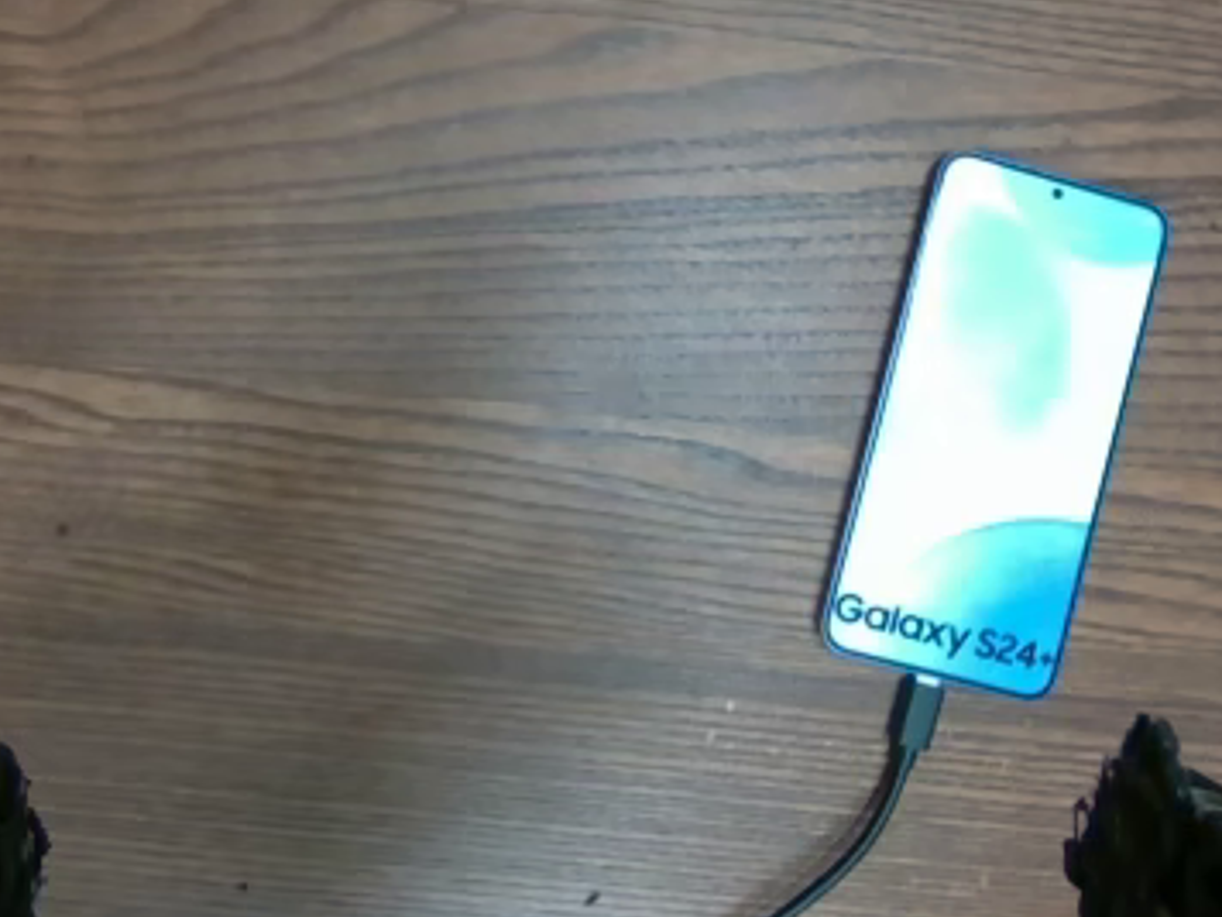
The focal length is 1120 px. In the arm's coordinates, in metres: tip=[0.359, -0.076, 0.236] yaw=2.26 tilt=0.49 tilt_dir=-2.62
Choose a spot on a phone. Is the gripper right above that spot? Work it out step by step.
Phone: at (1038, 252)
Spot straight below the gripper: (506, 550)
Offset right in the picture ≈ 0.161 m
Offset up in the picture ≈ 0.092 m
Picture right, in the arm's axes = (cos(yaw), sin(yaw)) = (cos(2.26), sin(2.26)) = (-0.636, 0.772)
Picture up, in the arm's axes = (-sin(yaw), cos(yaw)) = (-0.772, -0.636)
Move = offset right * picture right + offset up * picture up = 0.161 * (-0.636, 0.772) + 0.092 * (-0.772, -0.636) = (-0.173, 0.066) m
Goal = tip + move = (0.359, -0.076) + (-0.173, 0.066) = (0.186, -0.010) m
Distance to move = sqrt((-0.173)^2 + 0.066^2) = 0.185 m
Lined up (within 0.02 m)? 0.185 >= 0.02, so no
